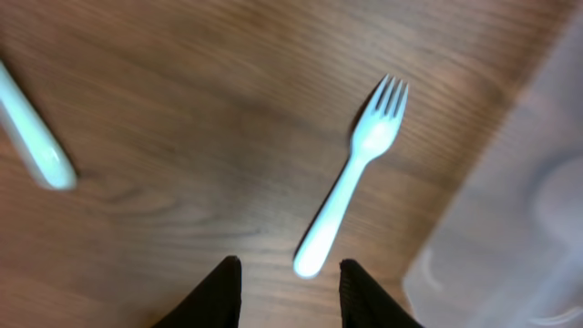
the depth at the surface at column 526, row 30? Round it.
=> about 18 centimetres
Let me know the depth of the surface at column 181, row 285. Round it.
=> about 24 centimetres
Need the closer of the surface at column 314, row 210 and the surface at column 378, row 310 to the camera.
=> the surface at column 378, row 310
